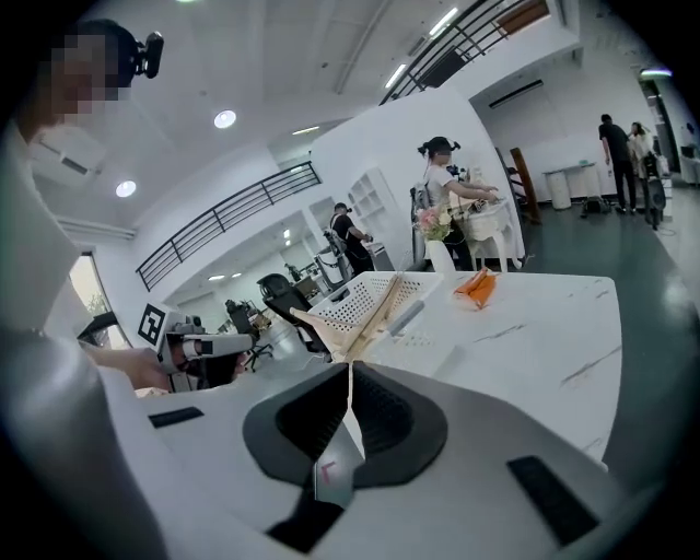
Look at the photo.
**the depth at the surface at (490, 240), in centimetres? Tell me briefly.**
The distance from the camera to the surface at (490, 240) is 151.4 centimetres.

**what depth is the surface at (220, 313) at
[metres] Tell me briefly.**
The range from the camera to the surface at (220, 313) is 4.996 metres.

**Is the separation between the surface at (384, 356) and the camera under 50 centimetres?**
Yes.

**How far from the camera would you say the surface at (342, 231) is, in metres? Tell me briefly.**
The depth of the surface at (342, 231) is 2.369 metres.

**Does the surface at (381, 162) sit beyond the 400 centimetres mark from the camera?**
No.

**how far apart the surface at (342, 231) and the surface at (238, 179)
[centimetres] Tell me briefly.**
Going straight from the surface at (342, 231) to the surface at (238, 179) covers 372.7 centimetres.

